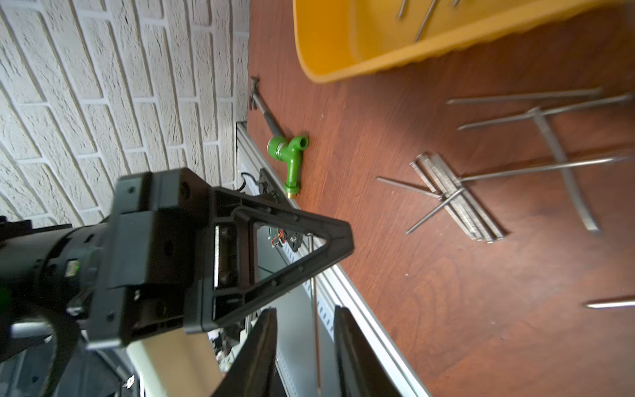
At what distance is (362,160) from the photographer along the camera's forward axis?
0.254m

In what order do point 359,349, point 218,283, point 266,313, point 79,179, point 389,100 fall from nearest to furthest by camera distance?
point 359,349
point 266,313
point 218,283
point 389,100
point 79,179

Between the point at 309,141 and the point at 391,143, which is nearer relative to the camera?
the point at 391,143

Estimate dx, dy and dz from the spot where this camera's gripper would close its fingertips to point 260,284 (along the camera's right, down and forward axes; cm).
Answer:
(-2.8, -0.2, 3.6)

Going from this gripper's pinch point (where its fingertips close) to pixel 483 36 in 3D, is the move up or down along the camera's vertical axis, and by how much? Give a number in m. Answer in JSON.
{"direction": "up", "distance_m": 0.109}

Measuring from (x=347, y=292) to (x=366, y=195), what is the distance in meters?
0.152

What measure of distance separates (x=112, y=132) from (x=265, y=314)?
63.9 centimetres

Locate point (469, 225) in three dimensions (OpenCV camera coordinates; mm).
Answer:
(123, 22, 168)

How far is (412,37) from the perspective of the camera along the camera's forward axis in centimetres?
17.5

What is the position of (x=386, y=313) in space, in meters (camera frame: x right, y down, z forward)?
(0.095, 0.132, 0.265)

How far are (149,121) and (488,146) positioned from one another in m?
0.653

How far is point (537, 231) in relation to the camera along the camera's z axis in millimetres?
137

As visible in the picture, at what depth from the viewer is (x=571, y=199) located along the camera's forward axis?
0.122 m

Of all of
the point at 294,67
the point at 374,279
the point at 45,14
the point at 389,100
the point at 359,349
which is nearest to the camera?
the point at 359,349

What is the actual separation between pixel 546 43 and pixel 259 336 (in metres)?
0.194

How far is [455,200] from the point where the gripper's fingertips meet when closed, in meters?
0.147

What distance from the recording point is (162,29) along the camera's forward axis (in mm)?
465

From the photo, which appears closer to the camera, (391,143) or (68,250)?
(68,250)

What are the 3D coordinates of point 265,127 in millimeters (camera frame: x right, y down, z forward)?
(-88, -134, 475)

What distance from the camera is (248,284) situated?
5.34 inches

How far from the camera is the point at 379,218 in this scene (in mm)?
247

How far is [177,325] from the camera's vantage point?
0.123m

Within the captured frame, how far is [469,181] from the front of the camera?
6.41 inches

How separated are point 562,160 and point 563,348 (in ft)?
0.355

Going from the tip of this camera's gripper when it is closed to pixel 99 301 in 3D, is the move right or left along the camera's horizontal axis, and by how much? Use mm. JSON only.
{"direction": "left", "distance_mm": 93}

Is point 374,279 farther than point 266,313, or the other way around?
point 374,279

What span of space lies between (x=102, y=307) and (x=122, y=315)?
11 millimetres
